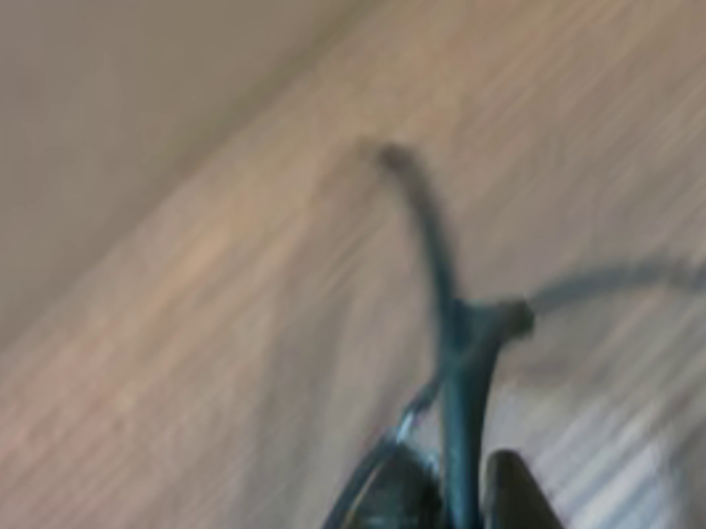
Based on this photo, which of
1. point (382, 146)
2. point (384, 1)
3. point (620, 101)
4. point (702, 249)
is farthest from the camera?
point (384, 1)

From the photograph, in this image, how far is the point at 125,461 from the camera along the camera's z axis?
0.824ft

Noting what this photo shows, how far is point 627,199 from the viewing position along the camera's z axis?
0.207 meters

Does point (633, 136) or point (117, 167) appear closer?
point (633, 136)

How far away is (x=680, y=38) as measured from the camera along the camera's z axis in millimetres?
216

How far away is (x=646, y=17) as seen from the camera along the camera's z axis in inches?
8.79

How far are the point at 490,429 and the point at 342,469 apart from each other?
3.9 cm

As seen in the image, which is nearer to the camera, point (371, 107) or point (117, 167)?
point (371, 107)

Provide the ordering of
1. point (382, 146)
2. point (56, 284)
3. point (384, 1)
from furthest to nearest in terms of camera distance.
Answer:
1. point (56, 284)
2. point (384, 1)
3. point (382, 146)

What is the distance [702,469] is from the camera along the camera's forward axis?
17.7 cm

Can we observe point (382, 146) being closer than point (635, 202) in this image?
No

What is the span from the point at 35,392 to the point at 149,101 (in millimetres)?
95

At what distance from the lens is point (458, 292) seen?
0.724ft

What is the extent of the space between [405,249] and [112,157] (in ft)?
0.361

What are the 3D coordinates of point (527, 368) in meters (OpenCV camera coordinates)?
(0.042, 0.025, 0.204)

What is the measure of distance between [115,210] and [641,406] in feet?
0.595

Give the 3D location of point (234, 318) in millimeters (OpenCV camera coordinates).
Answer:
(-33, 15, 252)

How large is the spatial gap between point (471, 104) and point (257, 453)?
0.362ft

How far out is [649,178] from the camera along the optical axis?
0.206m

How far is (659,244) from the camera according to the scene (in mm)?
199

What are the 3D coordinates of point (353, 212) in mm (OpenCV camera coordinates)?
(1, -15, 246)

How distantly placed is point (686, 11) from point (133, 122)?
0.173 metres

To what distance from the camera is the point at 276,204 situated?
0.261m
